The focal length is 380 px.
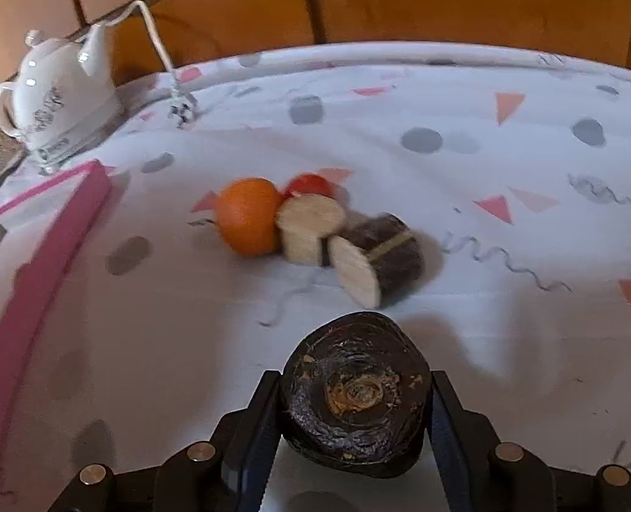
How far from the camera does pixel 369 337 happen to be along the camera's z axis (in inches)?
4.22

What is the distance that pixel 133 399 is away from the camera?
0.478ft

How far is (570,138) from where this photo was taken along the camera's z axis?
0.762 ft

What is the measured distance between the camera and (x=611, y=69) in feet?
0.955

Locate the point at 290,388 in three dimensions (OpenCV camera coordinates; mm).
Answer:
(-8, 38, 103)

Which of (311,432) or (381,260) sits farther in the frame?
(381,260)

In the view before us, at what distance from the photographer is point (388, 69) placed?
36.0 cm

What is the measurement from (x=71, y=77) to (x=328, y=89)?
32.5 cm

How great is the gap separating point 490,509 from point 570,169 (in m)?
0.237

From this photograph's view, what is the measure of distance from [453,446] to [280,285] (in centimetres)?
11.9

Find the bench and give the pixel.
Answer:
(545, 145)

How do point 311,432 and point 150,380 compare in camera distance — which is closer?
point 311,432

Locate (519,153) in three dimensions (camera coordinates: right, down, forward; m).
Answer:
(0.142, -0.075, 0.232)

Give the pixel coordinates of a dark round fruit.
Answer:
[355, 402]

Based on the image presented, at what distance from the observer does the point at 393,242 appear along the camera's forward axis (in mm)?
148

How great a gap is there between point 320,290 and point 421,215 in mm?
73

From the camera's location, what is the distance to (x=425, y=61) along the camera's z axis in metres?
0.369

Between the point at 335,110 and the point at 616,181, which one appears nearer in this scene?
the point at 616,181

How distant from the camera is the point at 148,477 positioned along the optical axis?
7.2 cm
